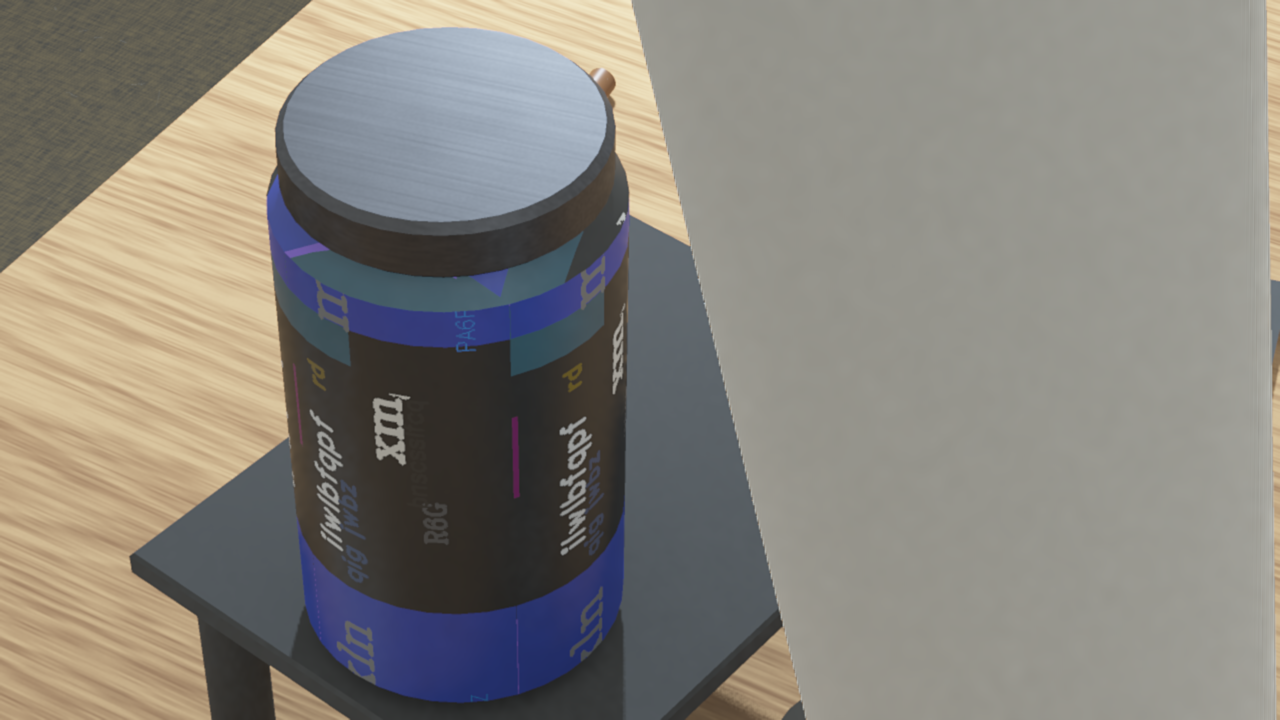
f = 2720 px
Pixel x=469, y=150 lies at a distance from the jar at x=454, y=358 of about 4.4 cm.
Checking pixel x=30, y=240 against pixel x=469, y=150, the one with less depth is pixel x=469, y=150.
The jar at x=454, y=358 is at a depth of 57.6 cm.
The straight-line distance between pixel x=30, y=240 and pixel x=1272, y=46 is 147.6 cm.
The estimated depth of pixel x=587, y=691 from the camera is 66.1 cm.
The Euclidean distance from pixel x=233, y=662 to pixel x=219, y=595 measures 4.0 cm.
